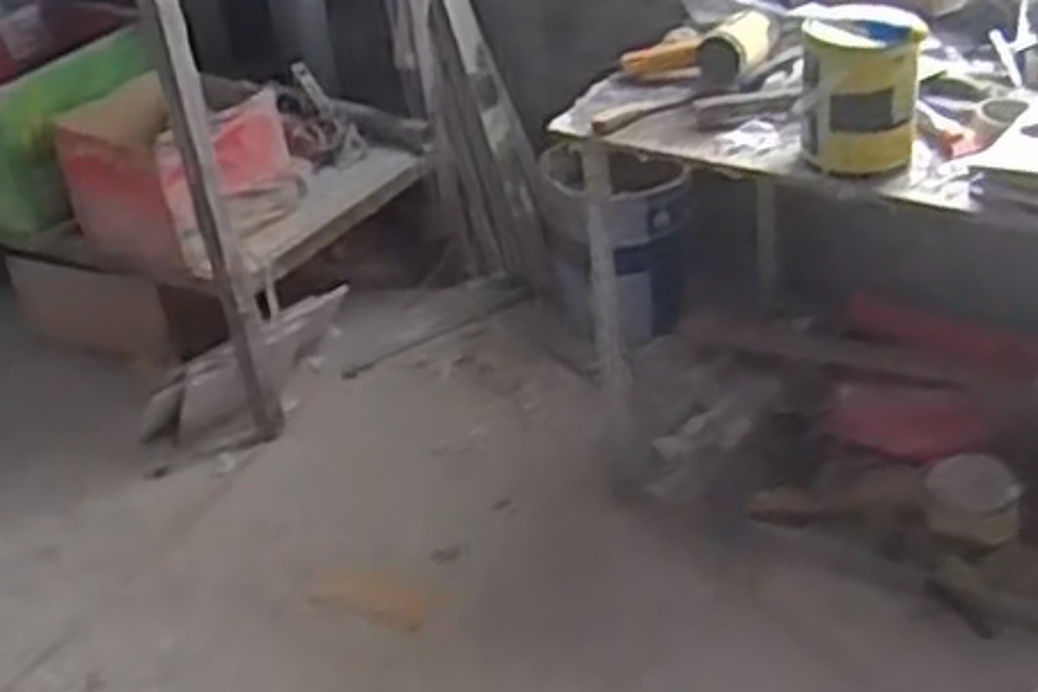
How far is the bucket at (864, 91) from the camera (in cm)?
163.9
